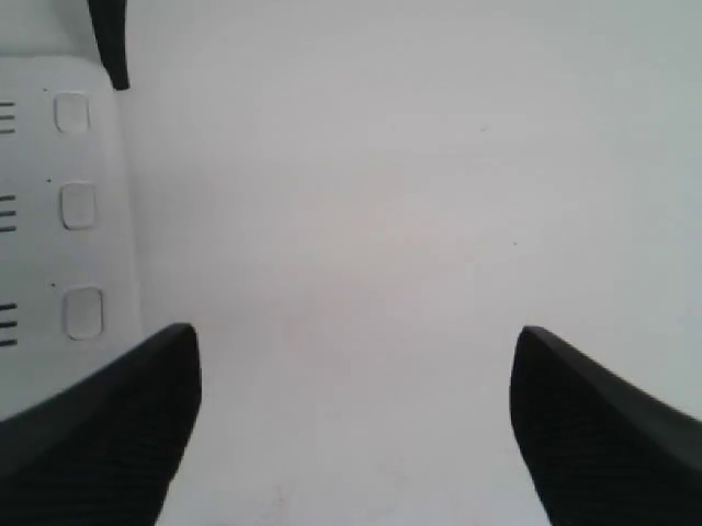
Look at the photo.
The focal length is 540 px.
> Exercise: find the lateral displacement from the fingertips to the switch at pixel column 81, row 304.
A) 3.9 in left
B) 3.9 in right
A
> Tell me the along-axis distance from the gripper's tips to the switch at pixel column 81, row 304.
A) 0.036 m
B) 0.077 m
B
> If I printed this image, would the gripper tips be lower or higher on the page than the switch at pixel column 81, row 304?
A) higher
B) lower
B
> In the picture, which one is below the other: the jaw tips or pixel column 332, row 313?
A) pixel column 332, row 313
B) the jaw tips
B
